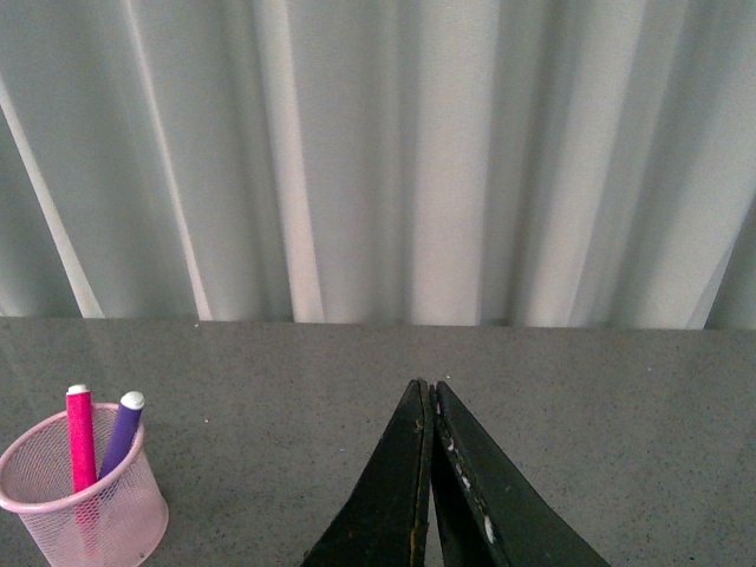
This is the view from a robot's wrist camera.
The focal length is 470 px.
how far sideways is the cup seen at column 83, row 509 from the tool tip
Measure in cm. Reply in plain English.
For the cup seen at column 83, row 509: 19.0 centimeters left.

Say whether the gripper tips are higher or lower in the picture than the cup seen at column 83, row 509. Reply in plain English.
In the picture, the gripper tips appear higher than the cup seen at column 83, row 509.

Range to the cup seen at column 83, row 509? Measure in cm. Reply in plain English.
Estimated at 28.6 centimeters.

